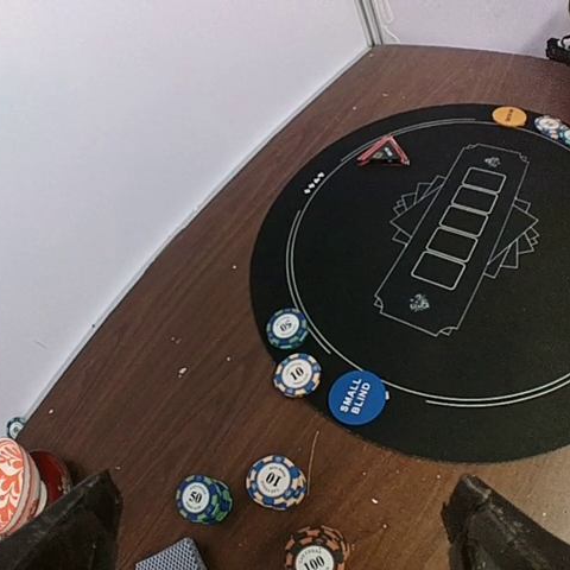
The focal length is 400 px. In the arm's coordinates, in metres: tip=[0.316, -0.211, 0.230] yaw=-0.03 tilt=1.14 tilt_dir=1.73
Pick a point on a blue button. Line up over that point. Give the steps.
Blue button: pixel (358, 392)
Spot straight below the gripper: (389, 541)
Offset right in the image ≈ -0.014 m
Offset up in the image ≈ 0.124 m
Image right, in the arm's axes = (cos(yaw), sin(yaw)) = (cos(-0.03), sin(-0.03)) = (1.000, -0.030)
Image up, in the arm's axes = (-sin(yaw), cos(yaw)) = (0.030, 1.000)
Move = offset right · image right + offset up · image up = -0.014 · (1.000, -0.030) + 0.124 · (0.030, 1.000) = (-0.010, 0.124) m
Target = tip + move = (0.316, -0.211) + (-0.010, 0.124) = (0.306, -0.087) m
Distance to move = √((-0.010)² + 0.124²) = 0.124 m
Lined up before the move (within 0.02 m)? 0.124 ≥ 0.02, so no
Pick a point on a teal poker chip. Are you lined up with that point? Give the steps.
Teal poker chip: pixel (286, 327)
Spot straight below the gripper: (389, 541)
Offset right in the image ≈ -0.074 m
Offset up in the image ≈ 0.198 m
Image right, in the arm's axes = (cos(yaw), sin(yaw)) = (cos(-0.03), sin(-0.03)) = (1.000, -0.030)
Image up, in the arm's axes = (-sin(yaw), cos(yaw)) = (0.030, 1.000)
Move = offset right · image right + offset up · image up = -0.074 · (1.000, -0.030) + 0.198 · (0.030, 1.000) = (-0.068, 0.200) m
Target = tip + move = (0.316, -0.211) + (-0.068, 0.200) = (0.248, -0.011) m
Distance to move = √((-0.068)² + 0.200²) = 0.211 m
Lined up (within 0.02 m)? 0.211 ≥ 0.02, so no
